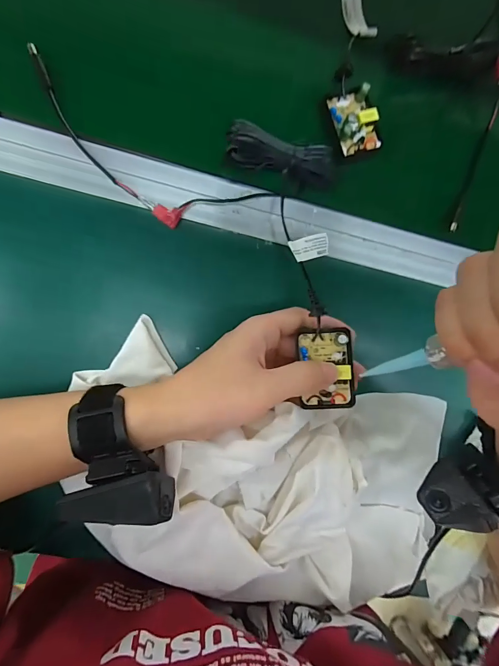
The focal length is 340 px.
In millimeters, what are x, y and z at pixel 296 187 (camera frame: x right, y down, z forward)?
(42, -131, 309)

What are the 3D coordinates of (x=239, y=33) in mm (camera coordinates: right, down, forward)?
(-15, -459, 527)

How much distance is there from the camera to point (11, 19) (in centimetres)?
40.8

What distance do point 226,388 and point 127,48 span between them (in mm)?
539

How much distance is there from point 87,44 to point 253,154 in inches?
14.67

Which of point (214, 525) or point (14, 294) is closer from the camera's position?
point (214, 525)

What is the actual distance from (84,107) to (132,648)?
608 millimetres

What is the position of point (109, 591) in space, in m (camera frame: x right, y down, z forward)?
(-0.112, 0.206, 0.273)

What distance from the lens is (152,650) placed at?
8.58 inches

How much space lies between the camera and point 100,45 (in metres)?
0.469

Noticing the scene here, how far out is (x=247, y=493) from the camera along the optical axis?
283 mm

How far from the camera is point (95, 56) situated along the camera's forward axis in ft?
1.552

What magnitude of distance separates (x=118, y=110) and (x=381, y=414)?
1.809 ft

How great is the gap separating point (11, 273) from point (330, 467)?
559mm

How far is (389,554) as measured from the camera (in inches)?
12.49

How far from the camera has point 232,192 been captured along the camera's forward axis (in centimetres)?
29.7

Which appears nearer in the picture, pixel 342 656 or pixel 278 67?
pixel 342 656

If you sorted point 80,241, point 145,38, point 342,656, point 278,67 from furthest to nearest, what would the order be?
point 80,241
point 278,67
point 145,38
point 342,656

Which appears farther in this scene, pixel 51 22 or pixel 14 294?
pixel 14 294

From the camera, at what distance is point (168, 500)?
220mm

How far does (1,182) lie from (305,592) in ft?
2.040

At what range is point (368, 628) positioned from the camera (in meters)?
0.269

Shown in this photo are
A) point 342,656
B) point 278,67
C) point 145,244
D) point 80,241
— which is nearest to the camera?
point 342,656
